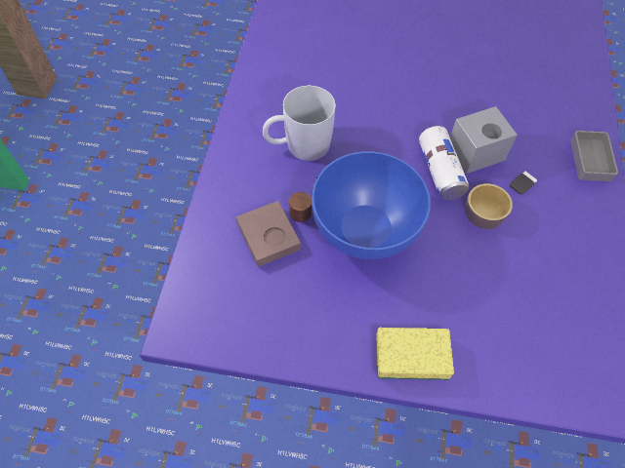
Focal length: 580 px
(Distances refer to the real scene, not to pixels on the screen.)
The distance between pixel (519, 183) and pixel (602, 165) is 16.9 centimetres.
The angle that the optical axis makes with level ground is 60 degrees.
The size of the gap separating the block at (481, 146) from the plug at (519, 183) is 4.0 centimetres.
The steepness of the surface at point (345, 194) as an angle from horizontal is 44 degrees.
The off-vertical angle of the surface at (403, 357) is 90 degrees.
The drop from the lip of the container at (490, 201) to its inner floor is 3.2 centimetres.
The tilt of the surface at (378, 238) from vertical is 89 degrees.
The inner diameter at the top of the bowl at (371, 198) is 18.1 centimetres.
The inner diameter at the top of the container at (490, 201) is 6.8 centimetres.
